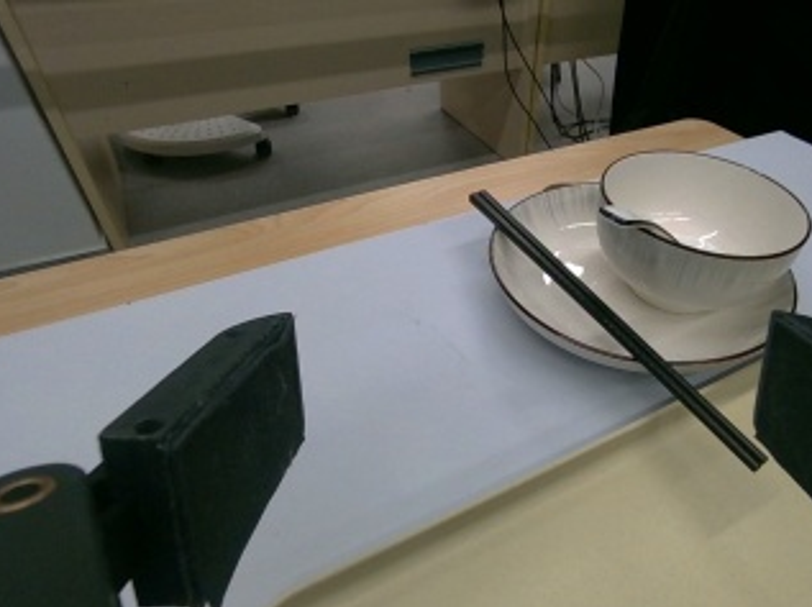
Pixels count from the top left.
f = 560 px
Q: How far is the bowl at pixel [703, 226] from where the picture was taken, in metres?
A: Along the camera's viewing axis, the bowl at pixel [703, 226] is 0.354 metres out.
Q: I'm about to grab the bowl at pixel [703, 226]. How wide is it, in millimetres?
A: The real-world width of the bowl at pixel [703, 226] is close to 112 millimetres.
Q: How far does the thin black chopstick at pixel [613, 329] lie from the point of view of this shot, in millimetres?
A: The z-distance from the camera to the thin black chopstick at pixel [613, 329] is 278 millimetres.
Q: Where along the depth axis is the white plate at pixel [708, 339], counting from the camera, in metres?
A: The white plate at pixel [708, 339] lies at roughly 0.314 metres from the camera.
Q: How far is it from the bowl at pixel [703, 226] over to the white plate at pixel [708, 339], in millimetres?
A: Measured point to point, the bowl at pixel [703, 226] and the white plate at pixel [708, 339] are 81 millimetres apart.
